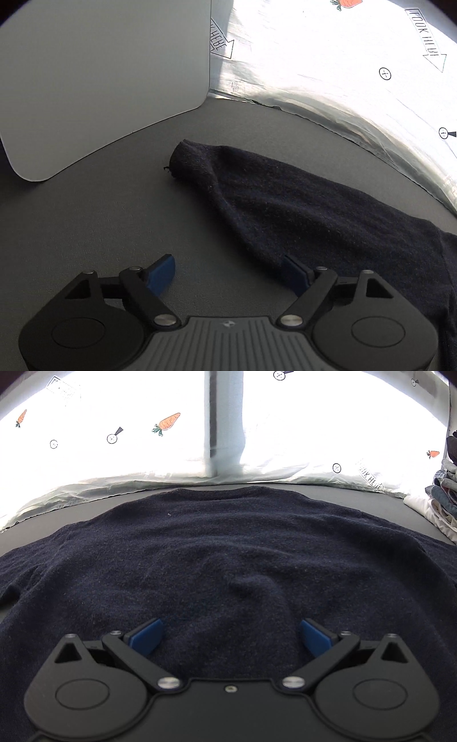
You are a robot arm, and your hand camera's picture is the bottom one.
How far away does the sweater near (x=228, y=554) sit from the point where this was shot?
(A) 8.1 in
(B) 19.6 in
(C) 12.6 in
(A) 8.1 in
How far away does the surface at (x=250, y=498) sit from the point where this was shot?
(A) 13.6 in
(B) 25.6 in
(A) 13.6 in
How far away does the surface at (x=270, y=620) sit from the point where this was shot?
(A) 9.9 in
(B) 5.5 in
(B) 5.5 in
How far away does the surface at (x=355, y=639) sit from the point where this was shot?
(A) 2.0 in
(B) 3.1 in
(B) 3.1 in
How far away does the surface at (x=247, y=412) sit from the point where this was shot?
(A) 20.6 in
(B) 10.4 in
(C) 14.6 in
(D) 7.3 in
(C) 14.6 in
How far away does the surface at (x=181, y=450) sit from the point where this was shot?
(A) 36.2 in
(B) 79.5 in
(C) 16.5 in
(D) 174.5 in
(C) 16.5 in
